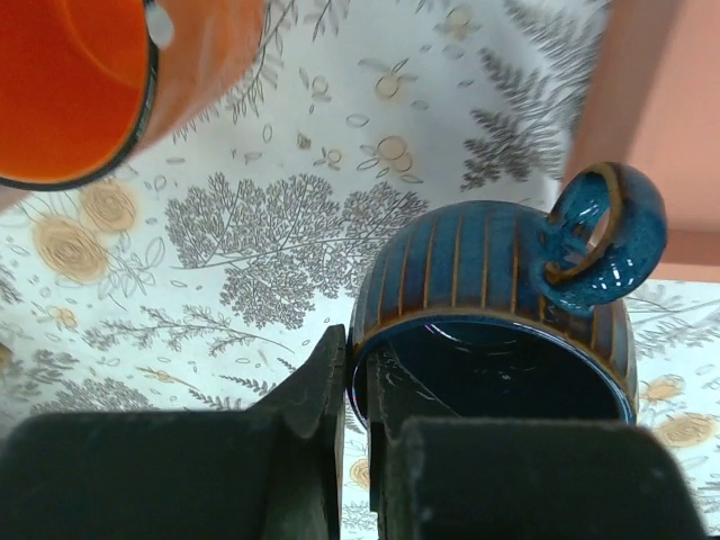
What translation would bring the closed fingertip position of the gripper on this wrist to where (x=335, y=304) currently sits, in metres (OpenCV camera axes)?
(-0.011, -0.004, 0.079)

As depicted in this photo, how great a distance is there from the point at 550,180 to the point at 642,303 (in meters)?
0.08

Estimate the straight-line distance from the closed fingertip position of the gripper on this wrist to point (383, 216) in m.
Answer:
0.07

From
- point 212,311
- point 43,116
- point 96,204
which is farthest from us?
point 212,311

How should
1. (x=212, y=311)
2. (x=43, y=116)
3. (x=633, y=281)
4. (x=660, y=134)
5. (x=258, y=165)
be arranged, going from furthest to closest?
1. (x=212, y=311)
2. (x=258, y=165)
3. (x=660, y=134)
4. (x=43, y=116)
5. (x=633, y=281)

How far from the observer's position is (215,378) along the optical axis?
0.889 feet

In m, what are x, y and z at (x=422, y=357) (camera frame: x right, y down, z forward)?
(0.020, 0.028, 0.147)

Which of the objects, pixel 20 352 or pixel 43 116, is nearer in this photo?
pixel 43 116

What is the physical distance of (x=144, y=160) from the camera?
19.7 cm

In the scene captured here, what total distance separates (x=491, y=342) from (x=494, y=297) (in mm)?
49

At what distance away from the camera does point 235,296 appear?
234 mm

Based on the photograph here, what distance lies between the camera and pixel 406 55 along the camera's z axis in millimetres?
162

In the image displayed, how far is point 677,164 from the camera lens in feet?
0.51

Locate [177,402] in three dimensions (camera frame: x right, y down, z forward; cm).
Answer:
(-12.2, 8.5, 28.8)

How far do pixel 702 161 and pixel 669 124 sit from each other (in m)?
0.02

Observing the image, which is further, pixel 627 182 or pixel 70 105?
pixel 70 105

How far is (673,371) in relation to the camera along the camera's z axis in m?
0.23

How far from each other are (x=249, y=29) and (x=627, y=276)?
0.447 ft

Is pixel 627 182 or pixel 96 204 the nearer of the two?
pixel 627 182

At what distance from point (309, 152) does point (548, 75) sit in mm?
97

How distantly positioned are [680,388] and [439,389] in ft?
0.70

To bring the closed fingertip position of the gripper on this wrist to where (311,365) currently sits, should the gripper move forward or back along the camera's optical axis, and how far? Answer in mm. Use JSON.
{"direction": "back", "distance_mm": 47}

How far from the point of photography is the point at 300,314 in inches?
9.24

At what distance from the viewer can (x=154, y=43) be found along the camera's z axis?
8.9 centimetres

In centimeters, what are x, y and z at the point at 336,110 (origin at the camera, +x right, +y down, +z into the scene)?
(-1.0, -6.5, 17.5)

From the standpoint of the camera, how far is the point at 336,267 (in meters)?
0.22

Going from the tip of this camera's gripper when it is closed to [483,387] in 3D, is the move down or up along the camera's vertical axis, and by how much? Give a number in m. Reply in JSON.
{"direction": "down", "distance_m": 0.018}
